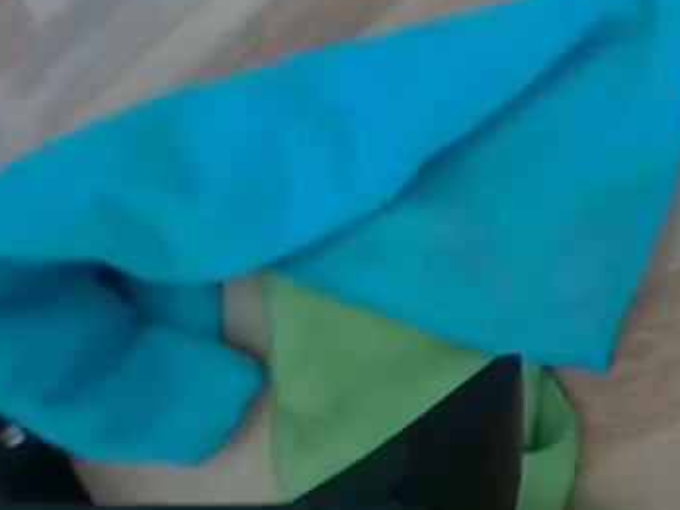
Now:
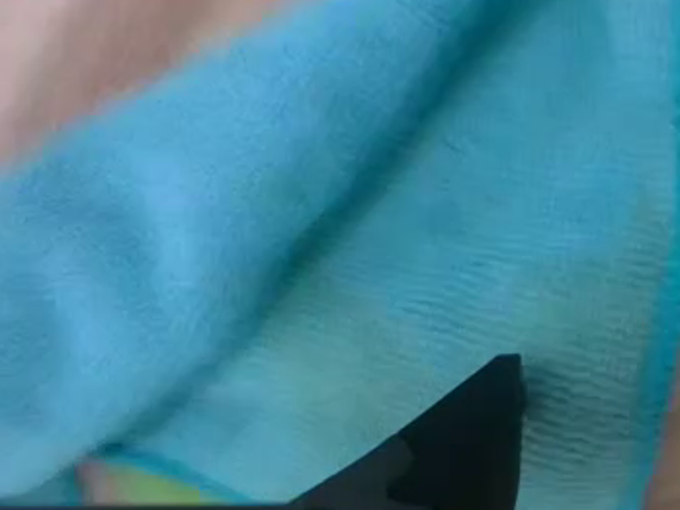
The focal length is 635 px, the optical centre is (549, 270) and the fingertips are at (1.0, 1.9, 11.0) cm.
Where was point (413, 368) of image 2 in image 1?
[496, 240]
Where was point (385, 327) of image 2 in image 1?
[484, 214]
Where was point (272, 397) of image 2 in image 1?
[400, 244]
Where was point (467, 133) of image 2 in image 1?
[556, 105]
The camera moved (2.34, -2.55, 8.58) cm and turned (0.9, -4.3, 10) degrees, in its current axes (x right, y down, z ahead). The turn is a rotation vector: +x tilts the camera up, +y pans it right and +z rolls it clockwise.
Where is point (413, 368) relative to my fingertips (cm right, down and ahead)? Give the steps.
Same point in image 1: (496, 240)
Lens distortion: small
With the camera's turn undone = (496, 240) rotated by (-0.9, 4.3, -10) degrees = (540, 256)
Parallax in x = 540 − 413 = 127 px
Pixels from centre = 540 − 549 = -9 px
Depth = (focal length × move right − pixels from centre × move ahead) / parallax = (635 × 2.34 − (-9) × 8.58) / 127 = (1485.9 − (-77.22)) / 127 = 1563.12 / 127 = 12.3 cm
Right of the camera = (x − centre x) × depth / focal length = (413 − 549) × 12.3 / 635 = -2.6 cm
Down from the camera = (y − centre y) × depth / focal length = (368 − 270) × 12.3 / 635 = 1.9 cm
From the fingertips = (right, down, depth) − fingertips = (-2.6, 1.9, 12.3) − (1.0, 1.9, 11.0) = (-3.6, 0.0, 1.3) cm
Between the fingers? maybe
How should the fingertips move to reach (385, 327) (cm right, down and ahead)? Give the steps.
Same point in image 1: (484, 214)
Lens distortion: small
With the camera's turn undone = (484, 214) rotated by (-0.9, 4.3, -10) degrees = (524, 232)
Parallax in x = 524 − 385 = 139 px
Pixels from centre = 524 − 549 = -25 px
Depth = (focal length × move right − pixels from centre × move ahead) / parallax = (635 × 2.34 − (-25) × 8.58) / 139 = (1485.9 − (-214.5)) / 139 = 1700.4 / 139 = 12.2 cm
Right of the camera = (x − centre x) × depth / focal length = (385 − 549) × 12.2 / 635 = -3.2 cm
Down from the camera = (y − centre y) × depth / focal length = (327 − 270) × 12.2 / 635 = 1.1 cm
From the fingertips = (right, down, depth) − fingertips = (-3.2, 1.1, 12.2) − (1.0, 1.9, 11.0) = (-4.2, -0.8, 1.2) cm
Between the fingers? maybe
